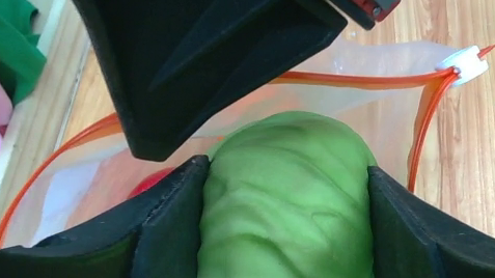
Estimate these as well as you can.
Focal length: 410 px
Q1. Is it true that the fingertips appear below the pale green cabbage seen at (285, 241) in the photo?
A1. no

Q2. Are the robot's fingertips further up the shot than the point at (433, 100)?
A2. no

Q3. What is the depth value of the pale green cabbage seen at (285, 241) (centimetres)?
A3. 11.0cm

